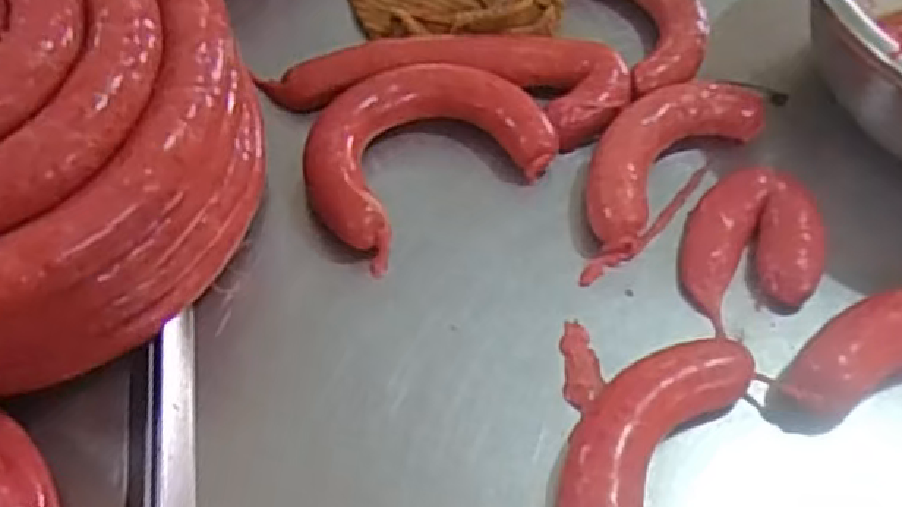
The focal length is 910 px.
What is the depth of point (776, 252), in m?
0.581
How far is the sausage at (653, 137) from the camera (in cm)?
63.2
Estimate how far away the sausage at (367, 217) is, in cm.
62.8
